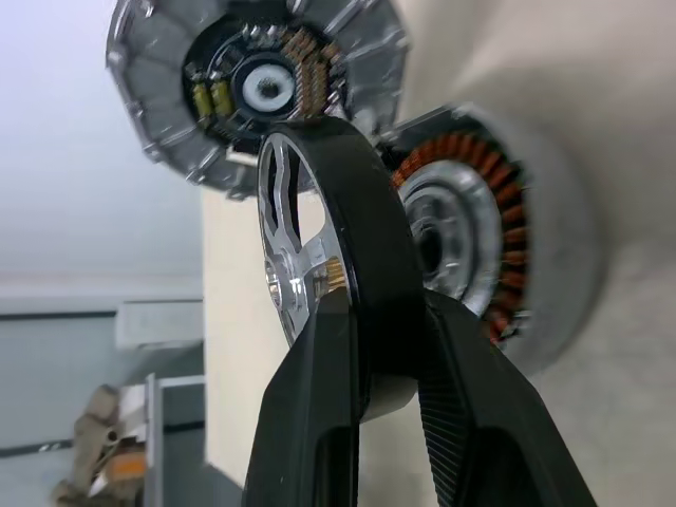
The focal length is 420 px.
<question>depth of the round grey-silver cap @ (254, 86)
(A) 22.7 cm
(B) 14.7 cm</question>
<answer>(B) 14.7 cm</answer>
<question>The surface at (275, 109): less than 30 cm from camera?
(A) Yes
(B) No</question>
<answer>(A) Yes</answer>
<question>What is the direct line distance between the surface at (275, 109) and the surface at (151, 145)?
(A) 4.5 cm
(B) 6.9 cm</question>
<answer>(A) 4.5 cm</answer>
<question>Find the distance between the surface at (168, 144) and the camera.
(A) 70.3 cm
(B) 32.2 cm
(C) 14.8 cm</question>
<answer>(C) 14.8 cm</answer>
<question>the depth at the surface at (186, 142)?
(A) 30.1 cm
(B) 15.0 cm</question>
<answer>(B) 15.0 cm</answer>
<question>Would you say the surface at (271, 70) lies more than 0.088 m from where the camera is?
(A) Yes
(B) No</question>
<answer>(A) Yes</answer>
